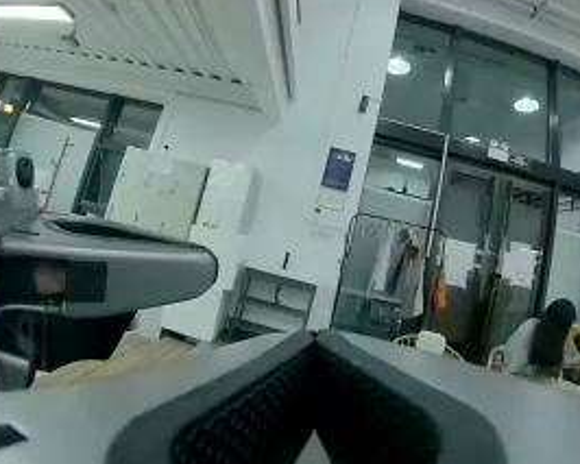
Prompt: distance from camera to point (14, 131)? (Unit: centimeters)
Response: 384 centimeters

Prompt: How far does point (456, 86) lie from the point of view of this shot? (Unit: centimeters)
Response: 360 centimeters

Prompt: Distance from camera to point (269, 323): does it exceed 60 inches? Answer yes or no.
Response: yes

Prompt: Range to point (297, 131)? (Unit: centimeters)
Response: 337 centimeters

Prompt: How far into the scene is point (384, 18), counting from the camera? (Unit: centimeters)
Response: 336 centimeters

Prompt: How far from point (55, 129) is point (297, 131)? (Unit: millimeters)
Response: 3254 millimeters

